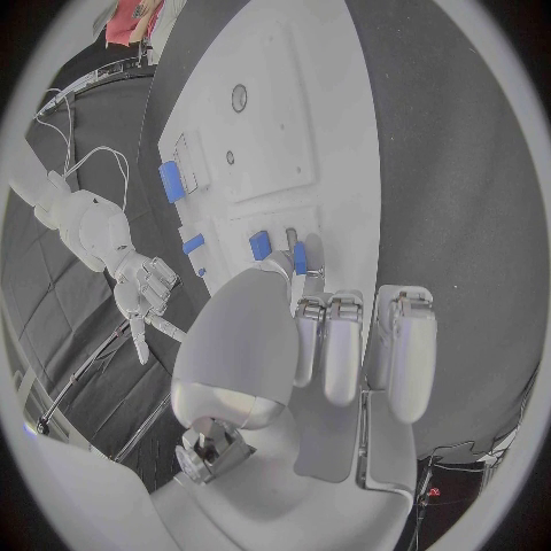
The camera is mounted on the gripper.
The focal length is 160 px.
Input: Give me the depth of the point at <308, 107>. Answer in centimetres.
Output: 8.7 cm
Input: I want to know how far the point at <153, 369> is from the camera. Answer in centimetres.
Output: 83.3 cm
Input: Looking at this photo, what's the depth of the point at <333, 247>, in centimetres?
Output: 12.9 cm
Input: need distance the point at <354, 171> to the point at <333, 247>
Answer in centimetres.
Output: 5.4 cm
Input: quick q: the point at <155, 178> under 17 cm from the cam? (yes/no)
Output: no
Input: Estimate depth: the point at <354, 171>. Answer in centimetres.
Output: 9.2 cm
